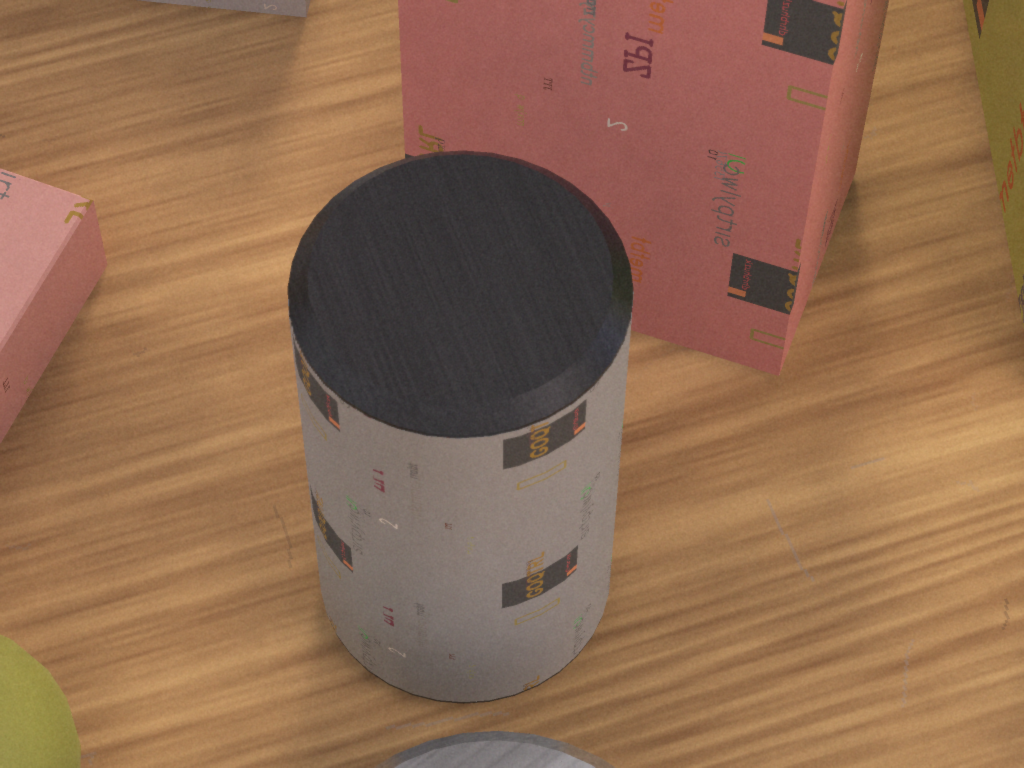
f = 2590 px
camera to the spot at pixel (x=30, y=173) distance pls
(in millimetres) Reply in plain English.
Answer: The range from the camera to the spot at pixel (x=30, y=173) is 655 mm.
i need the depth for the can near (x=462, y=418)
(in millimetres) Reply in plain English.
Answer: The can near (x=462, y=418) sits 475 mm from the camera.
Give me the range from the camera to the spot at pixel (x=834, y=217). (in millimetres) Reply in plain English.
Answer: The spot at pixel (x=834, y=217) lies at roughly 637 mm from the camera.
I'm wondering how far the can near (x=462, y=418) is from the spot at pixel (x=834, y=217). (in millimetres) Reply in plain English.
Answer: The distance from the spot at pixel (x=834, y=217) to the can near (x=462, y=418) is 190 mm.
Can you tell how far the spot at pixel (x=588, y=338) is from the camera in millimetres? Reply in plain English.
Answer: The spot at pixel (x=588, y=338) appears at a camera distance of 483 mm.
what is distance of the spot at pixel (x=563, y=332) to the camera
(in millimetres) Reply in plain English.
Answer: The spot at pixel (x=563, y=332) lies at roughly 483 mm from the camera.
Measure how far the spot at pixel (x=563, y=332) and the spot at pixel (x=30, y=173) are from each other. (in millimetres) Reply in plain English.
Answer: The direct distance between the spot at pixel (x=563, y=332) and the spot at pixel (x=30, y=173) works out to 220 mm.
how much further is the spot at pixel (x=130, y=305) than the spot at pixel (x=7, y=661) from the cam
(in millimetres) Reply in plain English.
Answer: The spot at pixel (x=130, y=305) sits deeper in the scene than the spot at pixel (x=7, y=661), by 105 mm.
